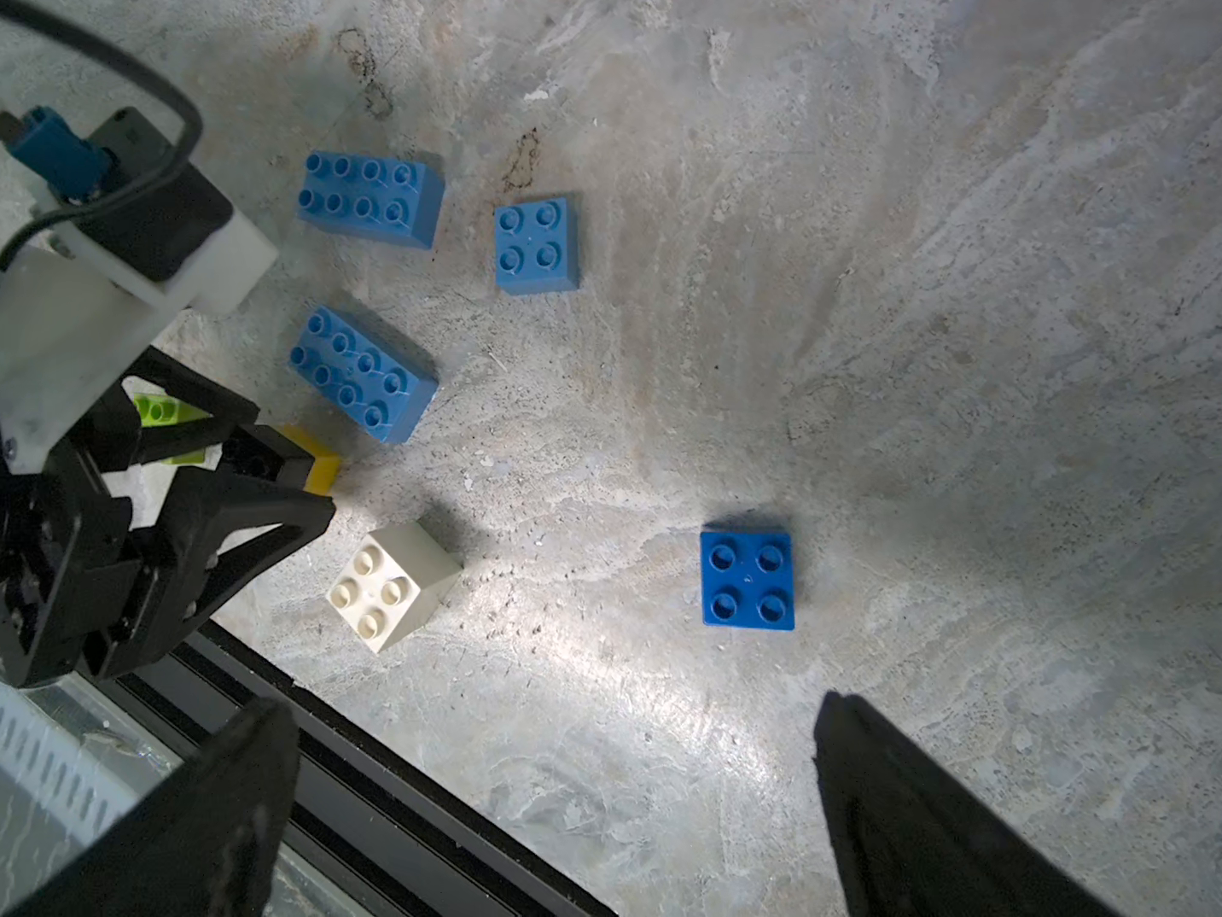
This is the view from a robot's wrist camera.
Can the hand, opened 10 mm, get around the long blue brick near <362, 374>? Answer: No
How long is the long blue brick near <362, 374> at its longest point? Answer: That's around 67 mm.
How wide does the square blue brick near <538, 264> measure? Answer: About 33 mm across.
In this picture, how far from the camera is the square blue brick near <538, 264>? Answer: Maybe 235 mm.
